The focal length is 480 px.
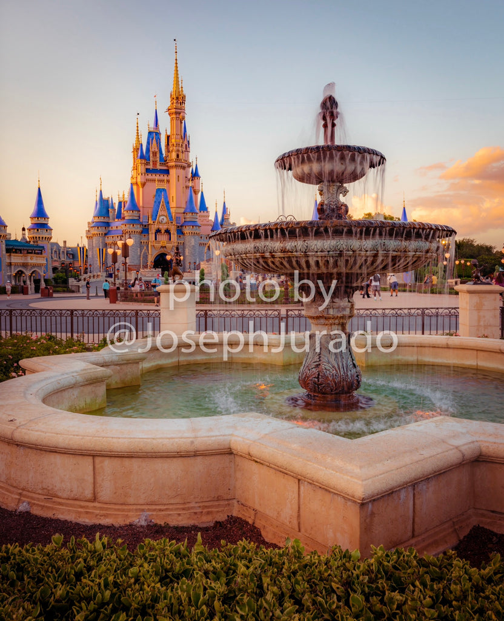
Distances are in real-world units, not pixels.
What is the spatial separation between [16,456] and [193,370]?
4.69m

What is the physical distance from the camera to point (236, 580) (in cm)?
216

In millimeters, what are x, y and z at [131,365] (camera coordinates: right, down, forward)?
(-1830, 835, 7266)

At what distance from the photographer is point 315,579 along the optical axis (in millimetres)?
2133

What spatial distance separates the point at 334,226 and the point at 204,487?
2.81 meters

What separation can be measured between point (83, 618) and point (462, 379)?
22.8 feet

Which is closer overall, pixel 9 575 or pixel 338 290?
pixel 9 575

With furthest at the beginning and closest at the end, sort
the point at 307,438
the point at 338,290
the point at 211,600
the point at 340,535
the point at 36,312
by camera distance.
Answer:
the point at 36,312 > the point at 338,290 > the point at 307,438 > the point at 340,535 > the point at 211,600

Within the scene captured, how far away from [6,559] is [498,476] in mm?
3158

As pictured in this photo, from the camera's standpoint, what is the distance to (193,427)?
3789 mm

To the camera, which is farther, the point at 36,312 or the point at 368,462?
the point at 36,312

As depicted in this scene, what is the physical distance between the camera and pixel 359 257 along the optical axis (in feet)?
16.7

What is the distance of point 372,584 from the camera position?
2.09 meters

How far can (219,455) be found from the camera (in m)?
3.56

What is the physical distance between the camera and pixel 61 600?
1.99 metres

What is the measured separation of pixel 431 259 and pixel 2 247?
58868 millimetres

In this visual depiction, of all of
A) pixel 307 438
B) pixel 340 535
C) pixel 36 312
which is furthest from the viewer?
pixel 36 312

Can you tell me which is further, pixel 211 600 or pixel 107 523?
pixel 107 523

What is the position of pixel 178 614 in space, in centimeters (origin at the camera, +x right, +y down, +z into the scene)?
(-30, 123, 194)

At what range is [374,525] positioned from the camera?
2861 mm

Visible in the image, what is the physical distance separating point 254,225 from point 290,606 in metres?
3.75

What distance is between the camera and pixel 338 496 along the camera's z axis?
9.55ft

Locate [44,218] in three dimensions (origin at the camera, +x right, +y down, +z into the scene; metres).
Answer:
(-33.23, -14.79, 76.44)
